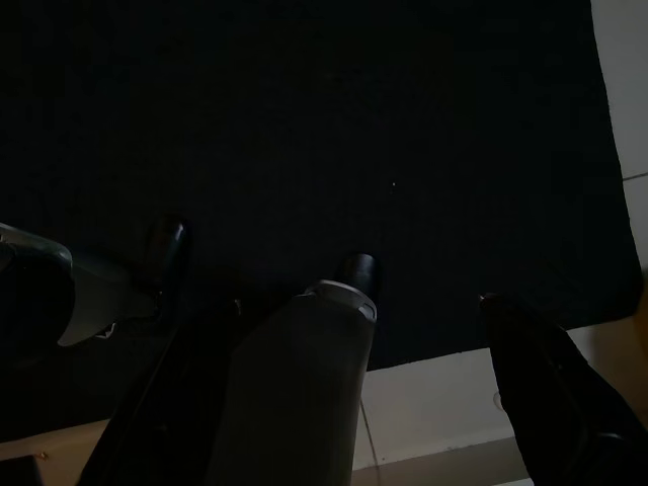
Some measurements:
Of the point at column 174, row 74 and the point at column 357, row 301, which one is farther from the camera?
Probably the point at column 174, row 74.

Check: the point at column 365, row 45 nearer than 100 cm to camera? Answer yes or no.
Yes

Please give distance of the point at column 477, row 353 from the point at column 365, row 45. Use centimeters. Round it.
About 49 cm, straight-line.

Depth estimate for the point at column 173, row 232, please. Use centimeters. Round it.
About 62 cm from the camera.

What's the range from the camera to the point at column 477, row 353 in centimeters? Round it.
That's 62 cm.

How far is the point at column 80, row 73 from me, looking through this camera in centimeters? Round it.
Maybe 63 cm.

From this vantage point, how far off is the point at column 194, row 37 in centimeters? Round it.
I'd estimate 62 cm.

I want to know how far the point at column 173, row 232 is from the point at column 80, row 73. Use centimeters. Round it.
Best guess: 29 cm.

